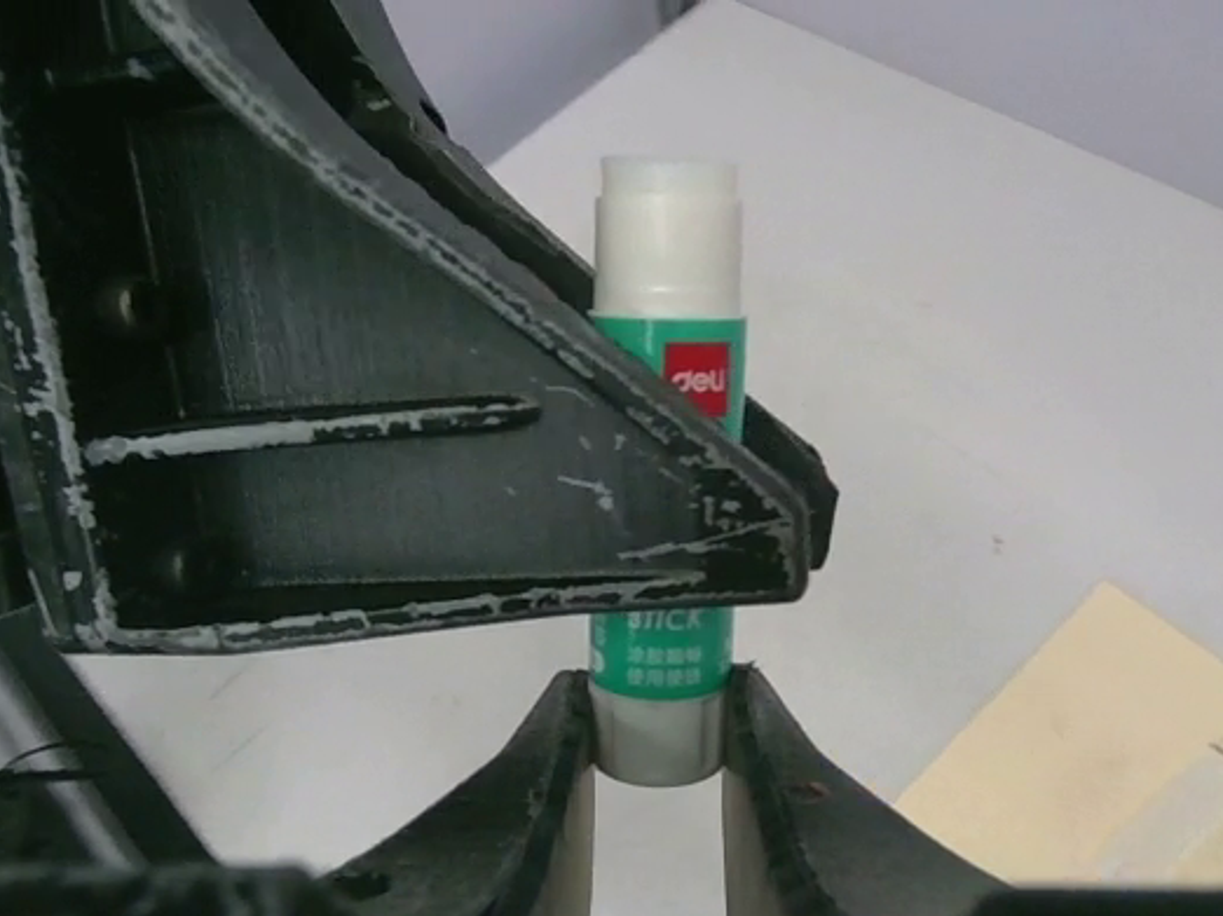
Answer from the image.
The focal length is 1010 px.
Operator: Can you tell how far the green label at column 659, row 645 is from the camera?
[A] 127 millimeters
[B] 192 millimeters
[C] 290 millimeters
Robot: A
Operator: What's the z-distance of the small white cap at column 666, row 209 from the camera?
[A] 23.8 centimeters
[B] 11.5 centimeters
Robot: B
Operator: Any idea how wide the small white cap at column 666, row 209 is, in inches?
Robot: 0.7 inches.
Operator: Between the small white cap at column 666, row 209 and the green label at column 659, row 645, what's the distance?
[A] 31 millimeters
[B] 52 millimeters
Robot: B
